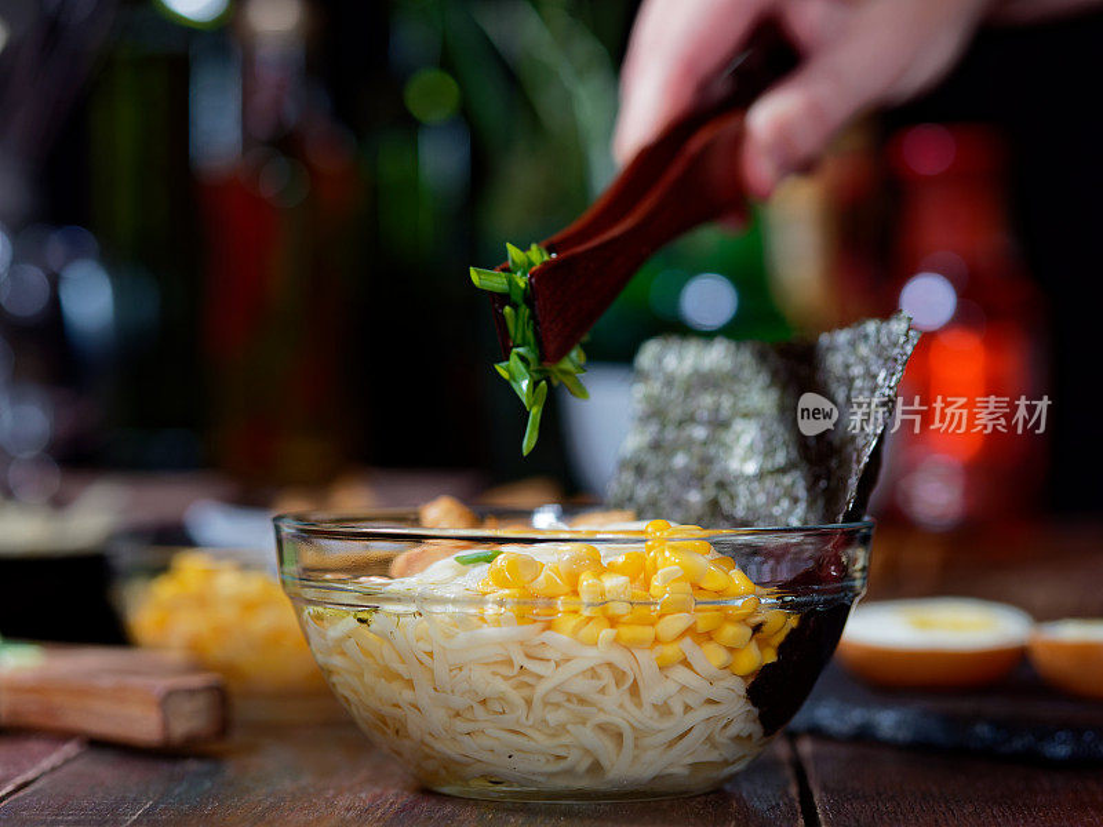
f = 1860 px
Depth of the glass bowl at (570, 647) from the viewer? Answer: 49.8 cm
Is it the blurred bottle at (964, 337) or the pile of corn at (650, 600) that's closer to the camera? Answer: the pile of corn
Pixel (40, 710) is how far from the camera? Answer: 61.8 cm
Checking: how far is pixel (739, 601) from my camera right now? Answer: 50.4 cm
how far is the glass bowl at (570, 647) from the pile of corn at (650, 600) in real life Answer: 2.5 cm
